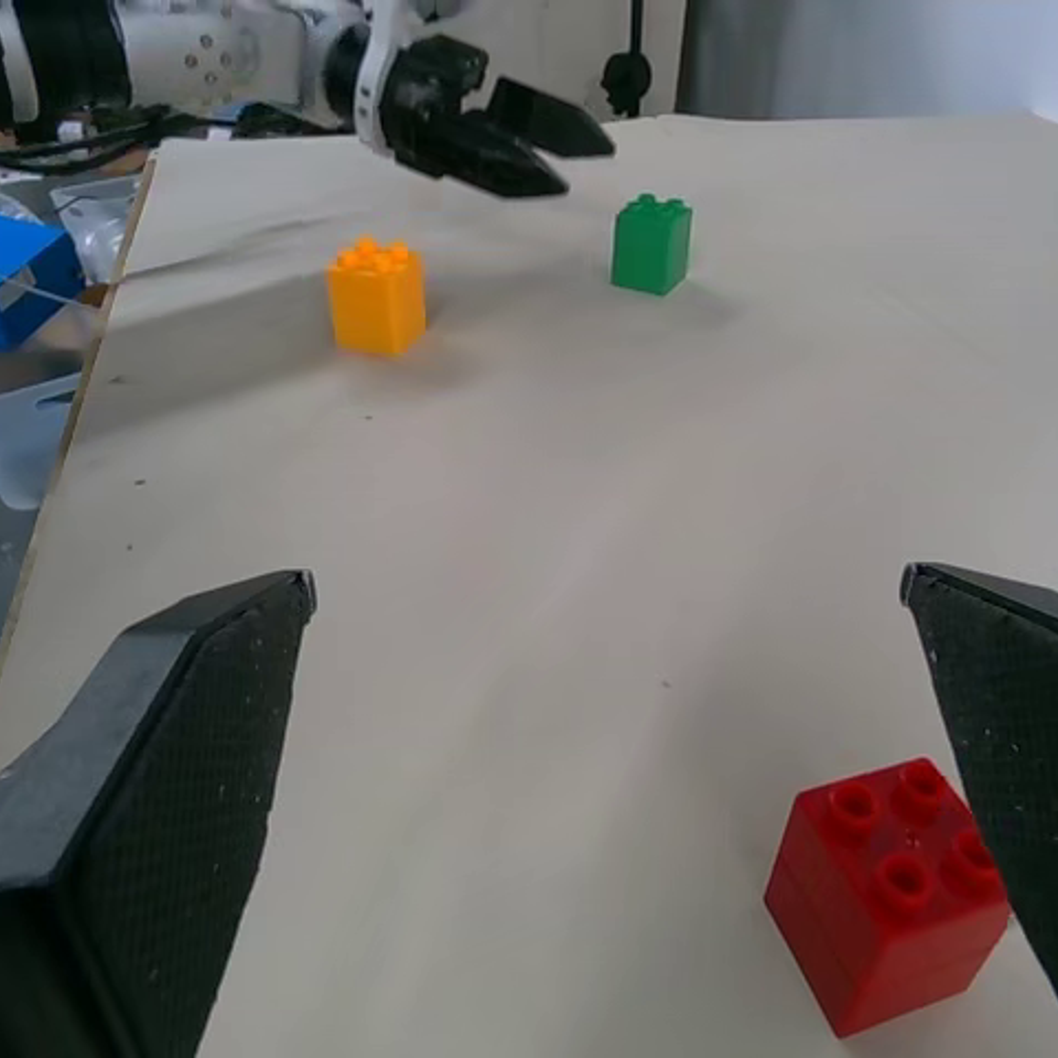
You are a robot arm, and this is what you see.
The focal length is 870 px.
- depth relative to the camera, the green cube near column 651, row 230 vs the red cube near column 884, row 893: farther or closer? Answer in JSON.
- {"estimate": "farther"}
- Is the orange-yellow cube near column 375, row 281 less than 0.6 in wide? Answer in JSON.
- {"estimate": false}
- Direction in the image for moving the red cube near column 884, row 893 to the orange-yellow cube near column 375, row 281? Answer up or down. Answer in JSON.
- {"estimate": "up"}
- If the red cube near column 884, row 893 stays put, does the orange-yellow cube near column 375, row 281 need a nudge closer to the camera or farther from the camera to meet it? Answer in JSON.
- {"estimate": "closer"}
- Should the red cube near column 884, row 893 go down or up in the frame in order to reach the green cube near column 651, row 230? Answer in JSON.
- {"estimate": "up"}
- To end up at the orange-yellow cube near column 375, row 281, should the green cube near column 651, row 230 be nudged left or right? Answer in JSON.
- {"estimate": "left"}
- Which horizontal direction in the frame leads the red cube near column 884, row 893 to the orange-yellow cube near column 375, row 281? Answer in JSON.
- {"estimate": "left"}
